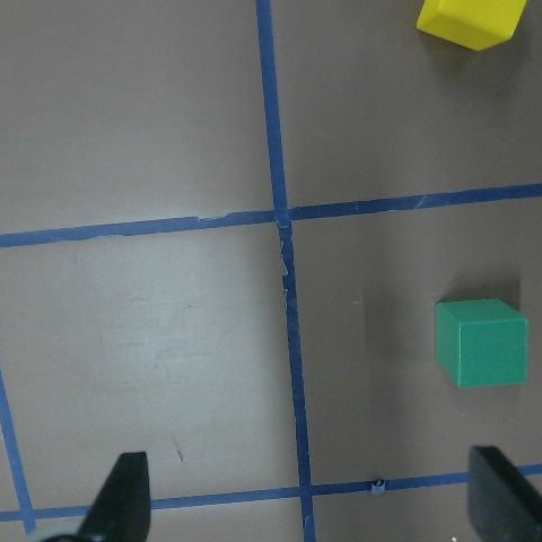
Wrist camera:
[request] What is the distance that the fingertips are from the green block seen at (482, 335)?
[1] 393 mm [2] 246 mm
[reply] [2] 246 mm
